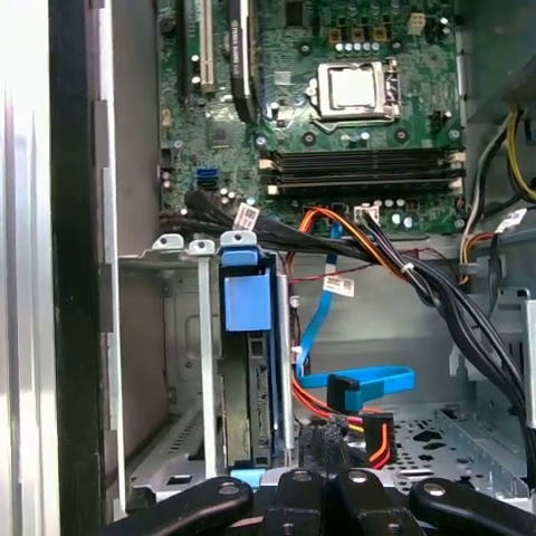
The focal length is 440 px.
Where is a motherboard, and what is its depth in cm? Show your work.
Pixel: (300, 105)
Edge pixels: (161, 118), (459, 118)
Apparent span = 459 − 161 = 298 px
True span ≈ 24.1 cm
Distance = focal length × true span / apparent span = 440 × 24.1 / 298 = 35.6 cm
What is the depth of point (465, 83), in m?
0.365
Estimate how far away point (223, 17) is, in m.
0.357
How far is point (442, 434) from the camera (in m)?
0.321
